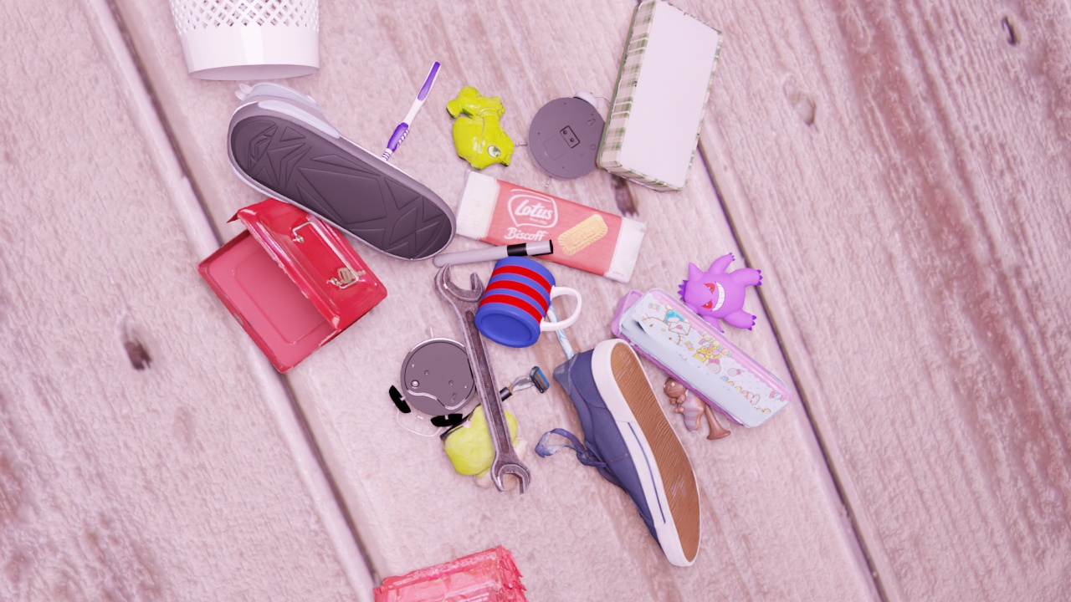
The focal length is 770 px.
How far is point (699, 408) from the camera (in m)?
0.923
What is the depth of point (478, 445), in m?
0.875
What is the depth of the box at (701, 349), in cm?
89.9
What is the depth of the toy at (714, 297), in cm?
93.9
